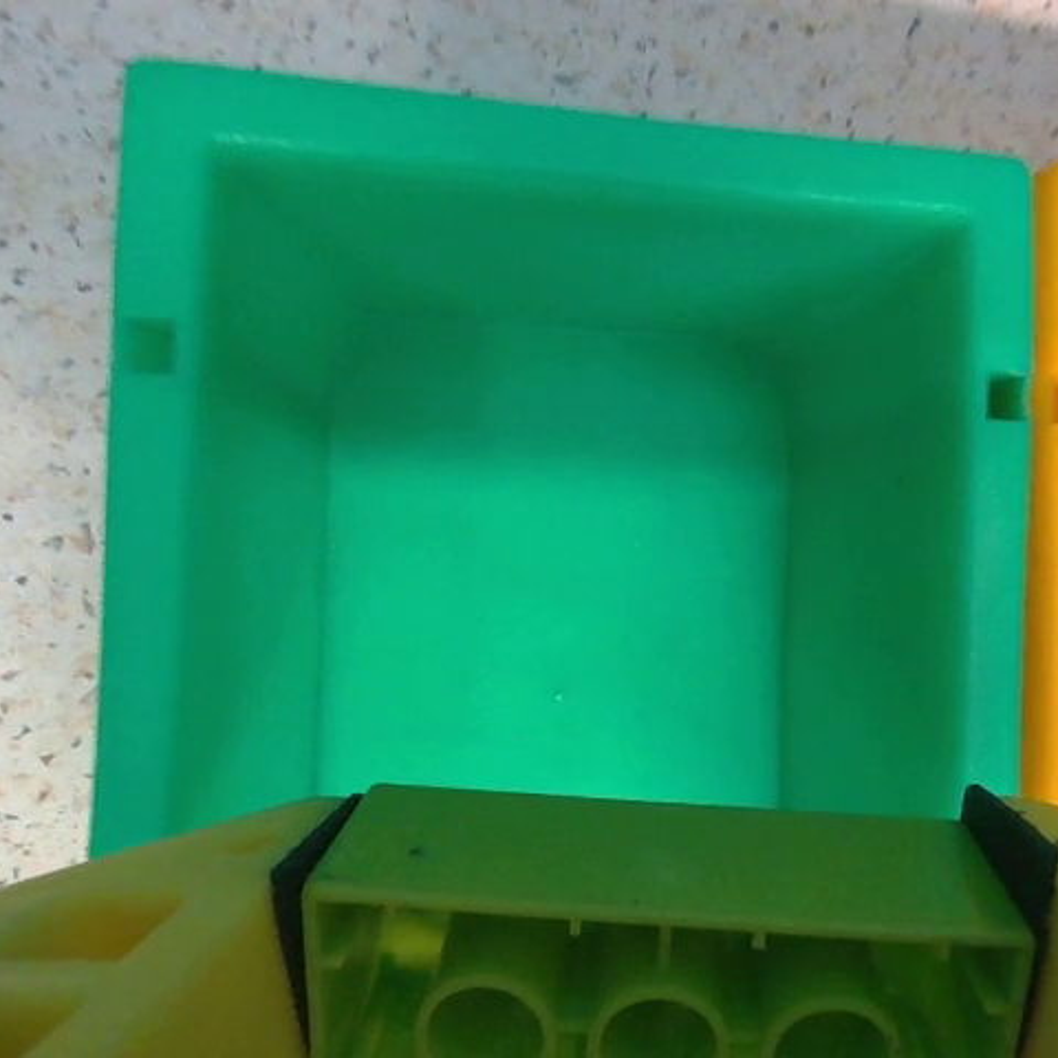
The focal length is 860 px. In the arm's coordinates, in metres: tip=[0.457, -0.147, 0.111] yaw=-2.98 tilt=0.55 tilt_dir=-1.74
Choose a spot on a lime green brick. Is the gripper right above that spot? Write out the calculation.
Lime green brick: at (653, 871)
Going straight down, the gripper lands at: (663, 842)
Error right in the picture ≈ -0.005 m
Error up in the picture ≈ 0.003 m
Picture right, in the arm's axes = (cos(yaw), sin(yaw)) = (cos(-2.98), sin(-2.98)) = (-0.987, -0.161)
Picture up, in the arm's axes = (-sin(yaw), cos(yaw)) = (0.161, -0.987)
Move = error right × picture right + error up × picture up = -0.005 × (-0.987, -0.161) + 0.003 × (0.161, -0.987) = (0.005, -0.002) m
Goal = tip + move = (0.457, -0.147) + (0.005, -0.002) = (0.462, -0.149) m
Length of the move = √(0.005² + (-0.002)²) = 0.005 m
Lined up (within 0.02 m)? 0.005 < 0.02, so yes
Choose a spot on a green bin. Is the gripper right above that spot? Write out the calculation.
Green bin: at (168, 552)
Going straight down, the gripper lands at: (663, 842)
Error right in the picture ≈ -0.058 m
Error up in the picture ≈ 0.032 m
Picture right, in the arm's axes = (cos(yaw), sin(yaw)) = (cos(-2.98), sin(-2.98)) = (-0.987, -0.161)
Picture up, in the arm's axes = (-sin(yaw), cos(yaw)) = (0.161, -0.987)
Move = error right × picture right + error up × picture up = -0.058 × (-0.987, -0.161) + 0.032 × (0.161, -0.987) = (0.062, -0.022) m
Goal = tip + move = (0.457, -0.147) + (0.062, -0.022) = (0.519, -0.169) m
Length of the move = √(0.062² + (-0.022)²) = 0.066 m
Lined up (within 0.02 m)? 0.066 ≥ 0.02, so no
